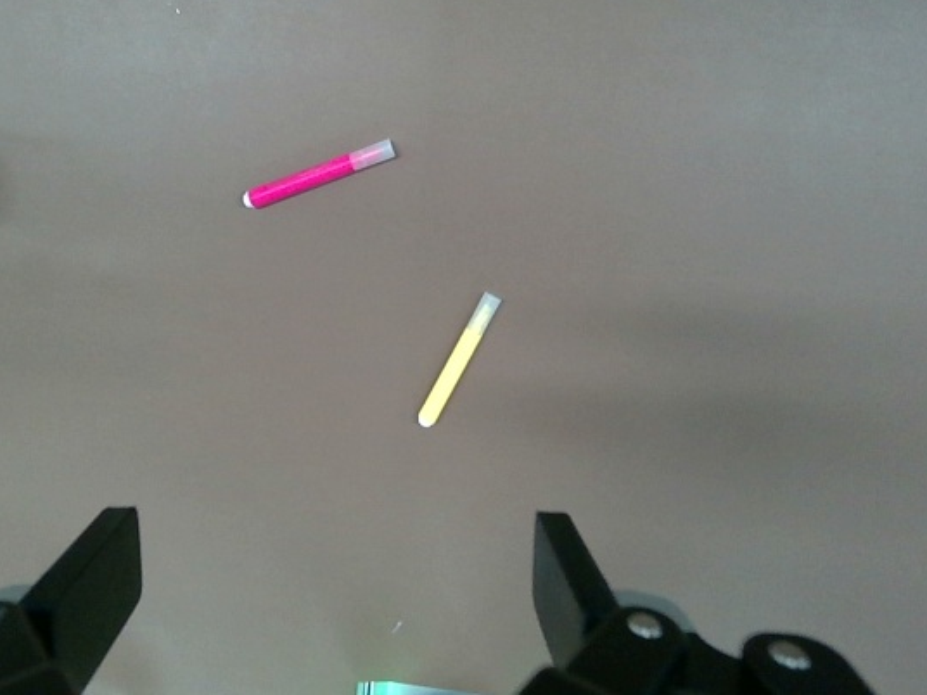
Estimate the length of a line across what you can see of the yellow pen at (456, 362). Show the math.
True span: about 13.4 cm
Edges: (422, 426), (494, 295)
Apparent span = sqrt((494 - 422)^2 + (426 - 295)^2) = 149 px
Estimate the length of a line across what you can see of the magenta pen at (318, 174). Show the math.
True span: about 13.4 cm
Edges: (245, 202), (392, 147)
Apparent span = sqrt((392 - 245)^2 + (202 - 147)^2) = 157 px
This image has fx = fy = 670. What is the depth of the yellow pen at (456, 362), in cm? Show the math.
Depth = focal length * true span / apparent span = 670 * 13.4 / 149 = 60.3 cm
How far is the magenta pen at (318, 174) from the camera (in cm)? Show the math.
Depth = focal length * true span / apparent span = 670 * 13.4 / 157 = 57.2 cm
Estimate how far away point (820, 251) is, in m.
0.54
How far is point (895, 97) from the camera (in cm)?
51.5
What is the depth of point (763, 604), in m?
0.61
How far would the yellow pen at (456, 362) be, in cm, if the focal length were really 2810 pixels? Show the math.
Depth = focal length * true span / apparent span = 2810 * 13.4 / 149 = 252.7 cm
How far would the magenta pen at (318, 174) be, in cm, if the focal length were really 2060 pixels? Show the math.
Depth = focal length * true span / apparent span = 2060 * 13.4 / 157 = 175.8 cm
